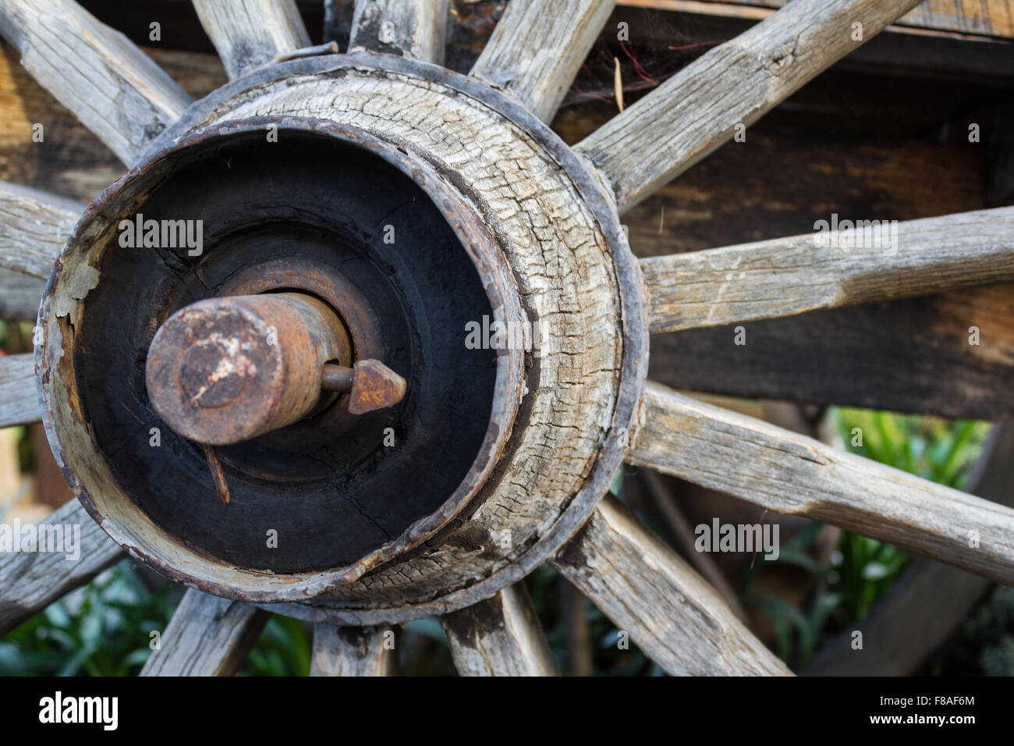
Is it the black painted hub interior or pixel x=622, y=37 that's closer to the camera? black painted hub interior
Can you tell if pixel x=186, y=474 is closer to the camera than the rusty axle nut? no
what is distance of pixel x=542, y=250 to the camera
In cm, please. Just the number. 56
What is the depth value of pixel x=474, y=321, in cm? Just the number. 53
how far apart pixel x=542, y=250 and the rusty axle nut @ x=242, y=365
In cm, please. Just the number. 15
